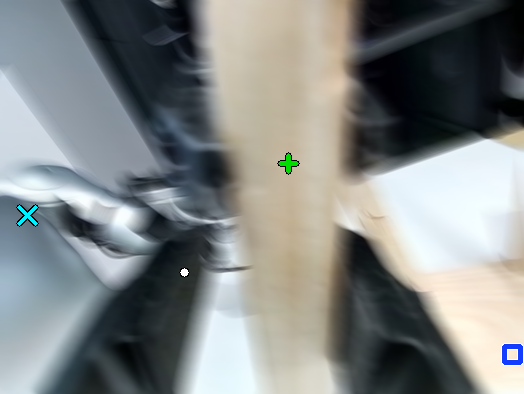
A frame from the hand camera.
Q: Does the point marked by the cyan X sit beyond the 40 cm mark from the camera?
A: no
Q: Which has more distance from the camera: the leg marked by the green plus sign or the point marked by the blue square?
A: That would be the point marked by the blue square.
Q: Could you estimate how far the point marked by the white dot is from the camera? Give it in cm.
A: The depth is 7.0 cm.
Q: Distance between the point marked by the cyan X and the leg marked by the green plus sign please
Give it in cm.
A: It's about 32.7 cm.
